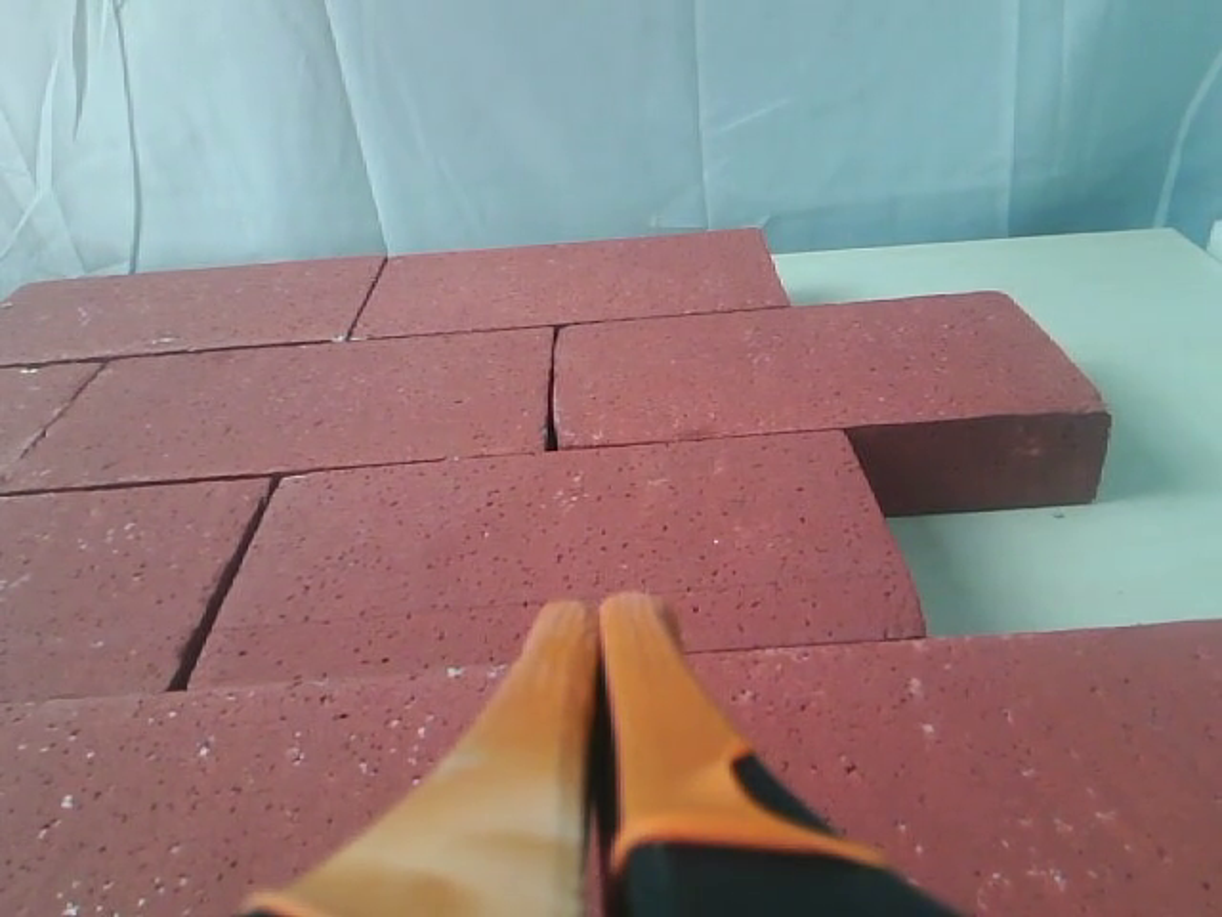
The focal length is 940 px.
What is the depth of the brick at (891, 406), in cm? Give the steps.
True size ≈ 23.1 cm
Opposite edges: (558, 429), (1096, 393)
Size in the image = √((1096 - 558)² + (429 - 393)²) = 539 px
Depth = focal length · true size / size in the image = 940 · 23.1 / 539 = 40.3 cm
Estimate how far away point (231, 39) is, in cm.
65.1
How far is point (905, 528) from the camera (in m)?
0.418
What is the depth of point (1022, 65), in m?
0.625
